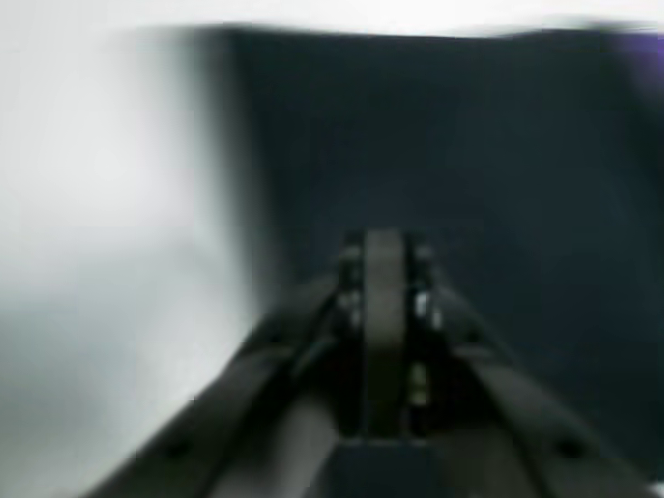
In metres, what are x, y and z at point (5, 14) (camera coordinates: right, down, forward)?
(-0.127, -0.091, 0.207)

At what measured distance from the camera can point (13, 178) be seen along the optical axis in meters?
0.202

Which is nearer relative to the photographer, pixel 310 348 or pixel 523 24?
pixel 310 348

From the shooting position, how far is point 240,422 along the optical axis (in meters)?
0.066

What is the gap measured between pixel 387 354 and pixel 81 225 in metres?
0.156

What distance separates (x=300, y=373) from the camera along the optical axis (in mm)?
80

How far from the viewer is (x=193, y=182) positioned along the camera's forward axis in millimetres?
208

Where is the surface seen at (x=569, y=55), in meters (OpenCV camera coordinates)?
(0.116, -0.095, 0.234)

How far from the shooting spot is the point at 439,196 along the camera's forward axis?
202 mm

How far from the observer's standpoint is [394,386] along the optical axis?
94 mm

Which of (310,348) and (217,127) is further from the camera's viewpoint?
(217,127)

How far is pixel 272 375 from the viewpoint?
76 millimetres

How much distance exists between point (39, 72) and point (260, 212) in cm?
10.1

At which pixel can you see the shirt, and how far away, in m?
[558,254], 0.212 m

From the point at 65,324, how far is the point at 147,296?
0.102 ft

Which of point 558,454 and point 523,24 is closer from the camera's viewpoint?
point 558,454

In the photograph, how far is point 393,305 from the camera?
95 mm
